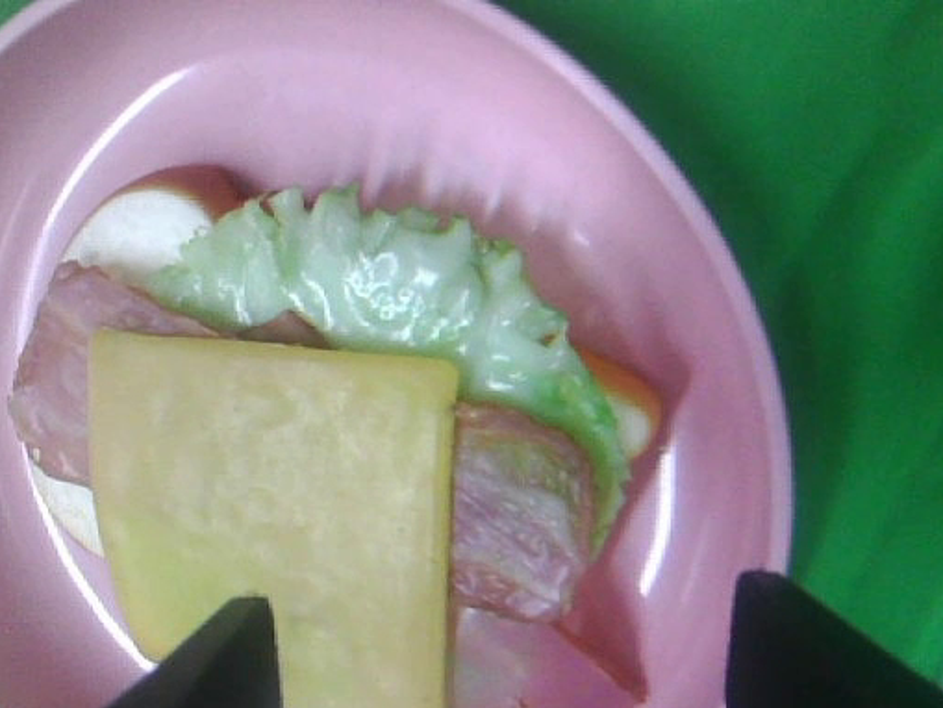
> How far forward is the plate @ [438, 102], measured from the fingertips along where the gripper points? (Unit: mm) Number only.
97
> How far forward is the lettuce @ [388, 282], measured from the fingertips along where the gripper points? (Unit: mm) Number only.
80
> How should I move, left or right, to get my gripper in line with the lettuce?
left
> how far should the hand go to the side and up or down to be in front of the plate
(Unit: mm) Number only. Count left and down as positive.
8, -63
